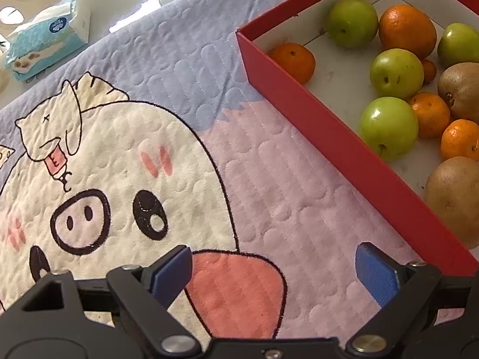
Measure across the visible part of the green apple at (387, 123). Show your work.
Real size ≈ 4.5 cm
Endpoints: (369, 103), (410, 149)
Size in the image = √((410 - 369)² + (149 - 103)²) = 62 px
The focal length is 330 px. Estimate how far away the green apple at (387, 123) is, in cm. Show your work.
Depth = focal length · real size / size in the image = 330 · 4.5 / 62 = 24.0 cm
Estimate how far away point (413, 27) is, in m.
0.248
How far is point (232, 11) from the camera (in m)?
0.328
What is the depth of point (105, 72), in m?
0.317
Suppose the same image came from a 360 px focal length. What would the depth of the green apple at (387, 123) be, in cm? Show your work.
Depth = focal length · real size / size in the image = 360 · 4.5 / 62 = 26.1 cm
